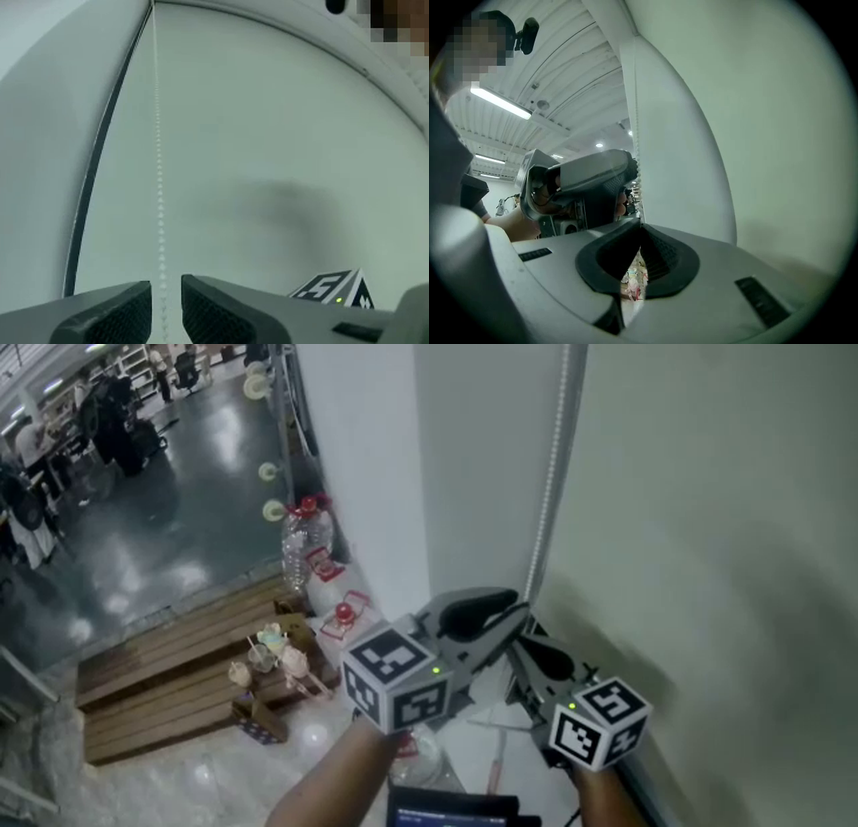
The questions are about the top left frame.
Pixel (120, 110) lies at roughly 32.9 centimetres from the camera.
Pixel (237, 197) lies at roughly 31.8 centimetres from the camera.
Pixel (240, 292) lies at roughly 7.1 centimetres from the camera.
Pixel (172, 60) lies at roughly 46.4 centimetres from the camera.
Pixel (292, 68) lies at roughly 67.0 centimetres from the camera.
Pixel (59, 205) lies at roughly 19.3 centimetres from the camera.
